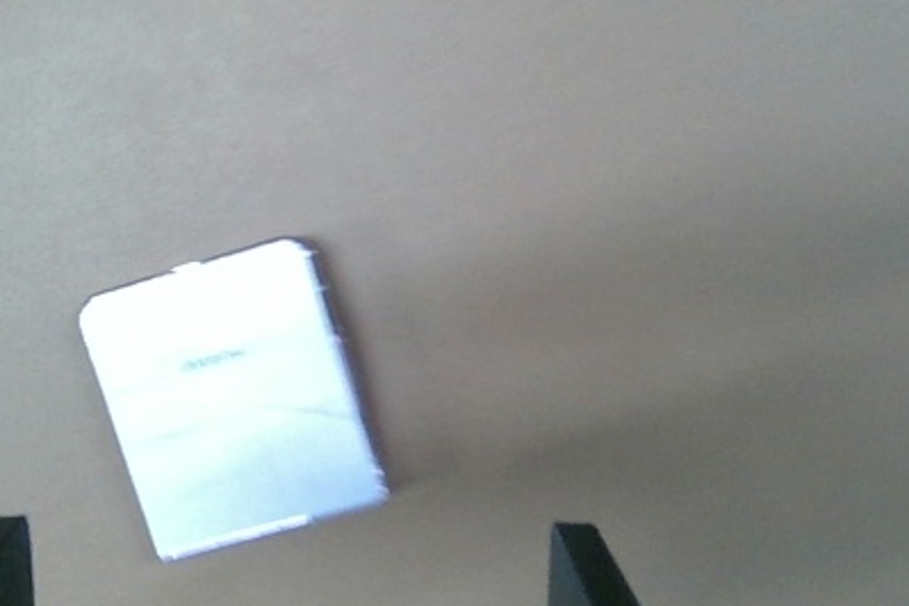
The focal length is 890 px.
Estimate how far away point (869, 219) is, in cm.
27.4
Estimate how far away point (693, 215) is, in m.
0.277
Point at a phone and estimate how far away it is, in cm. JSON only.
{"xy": [235, 395], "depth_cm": 28.2}
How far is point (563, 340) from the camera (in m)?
0.281
